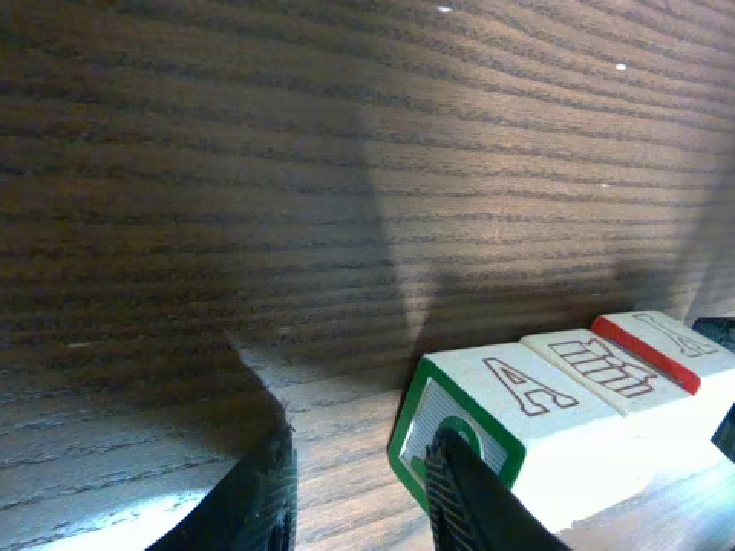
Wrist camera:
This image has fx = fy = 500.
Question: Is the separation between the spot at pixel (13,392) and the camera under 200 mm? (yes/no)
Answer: yes

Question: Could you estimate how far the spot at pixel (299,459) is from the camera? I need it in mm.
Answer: Maybe 100 mm.

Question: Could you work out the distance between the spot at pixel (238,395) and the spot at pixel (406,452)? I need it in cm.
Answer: That's roughly 4.1 cm.

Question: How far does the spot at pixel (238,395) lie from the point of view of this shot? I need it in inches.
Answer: Somewhere near 3.4 in.

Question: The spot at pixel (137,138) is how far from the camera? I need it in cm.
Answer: Somewhere near 6.3 cm.

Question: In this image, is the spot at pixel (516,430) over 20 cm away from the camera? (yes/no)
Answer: no

